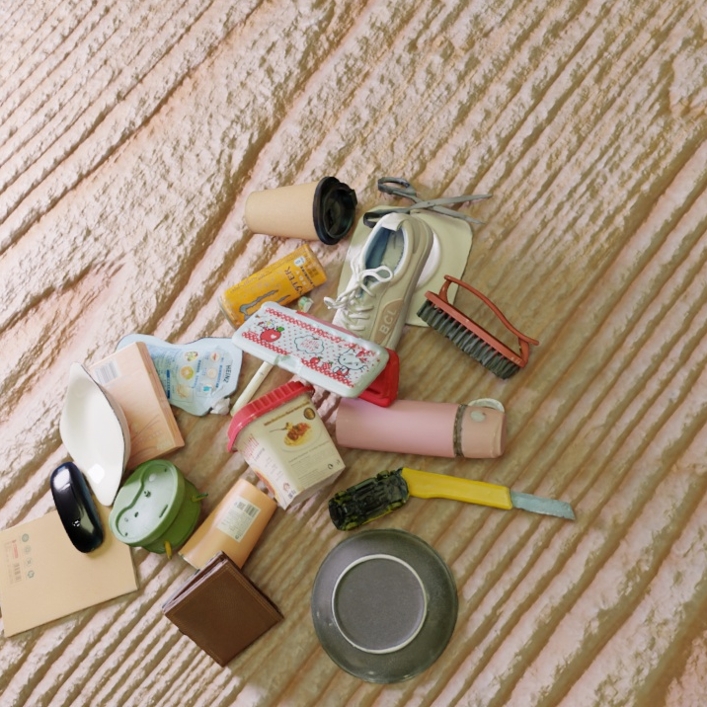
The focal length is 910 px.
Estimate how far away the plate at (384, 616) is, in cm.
106.5
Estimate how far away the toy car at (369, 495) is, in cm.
110.3
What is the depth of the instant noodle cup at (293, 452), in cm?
111.8
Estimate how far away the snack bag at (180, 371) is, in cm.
125.6
